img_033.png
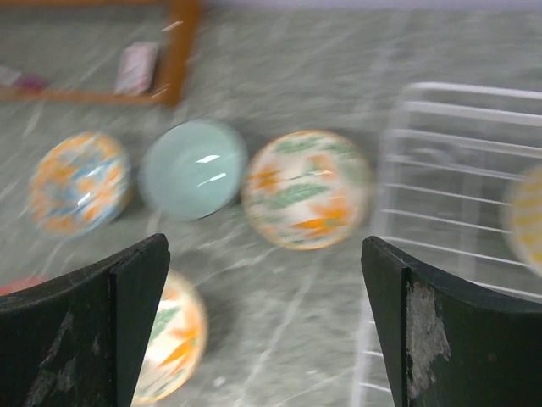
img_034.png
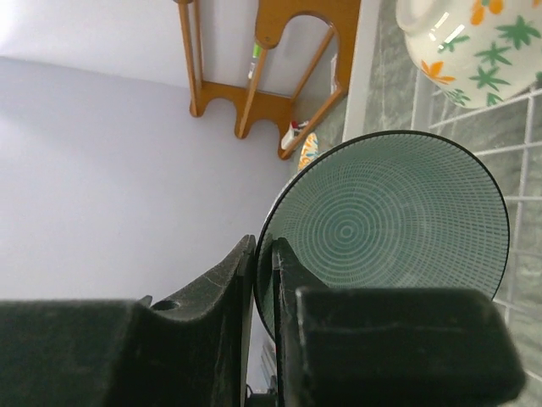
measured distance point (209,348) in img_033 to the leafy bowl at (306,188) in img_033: 20 centimeters
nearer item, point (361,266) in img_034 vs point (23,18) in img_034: Point (361,266) in img_034
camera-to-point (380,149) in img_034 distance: 14 centimeters
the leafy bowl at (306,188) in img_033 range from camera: 38 centimeters
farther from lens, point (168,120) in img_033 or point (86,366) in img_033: Point (168,120) in img_033
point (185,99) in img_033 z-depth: 45 centimeters
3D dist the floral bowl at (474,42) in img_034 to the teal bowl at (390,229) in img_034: 10 centimeters
